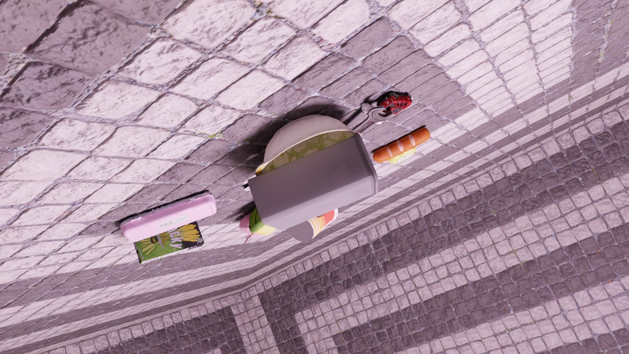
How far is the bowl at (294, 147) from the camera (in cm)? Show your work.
Endpoints: (254, 174), (354, 133)
True size ≈ 20.6 cm
Size in the image = √((354 - 254)² + (174 - 133)²) = 108 px
Focal length ≈ 450 px
Depth = focal length · true size / size in the image = 450 · 20.6 / 108 = 85.8 cm
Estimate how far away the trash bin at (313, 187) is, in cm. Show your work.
Endpoints: (257, 209), (371, 159)
True size ≈ 24.4 cm
Size in the image = √((371 - 257)² + (209 - 159)²) = 124 px
Depth = focal length · true size / size in the image = 450 · 24.4 / 124 = 88.5 cm
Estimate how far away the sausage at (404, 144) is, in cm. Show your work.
Endpoints: (373, 159), (429, 131)
True size ≈ 17.0 cm
Size in the image = √((429 - 373)² + (159 - 131)²) = 63 px
Depth = focal length · true size / size in the image = 450 · 17.0 / 63 = 121.4 cm
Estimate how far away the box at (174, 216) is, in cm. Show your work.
Endpoints: (122, 233), (214, 200)
True size ≈ 21.3 cm
Size in the image = √((214 - 122)² + (233 - 200)²) = 98 px
Depth = focal length · true size / size in the image = 450 · 21.3 / 98 = 97.8 cm
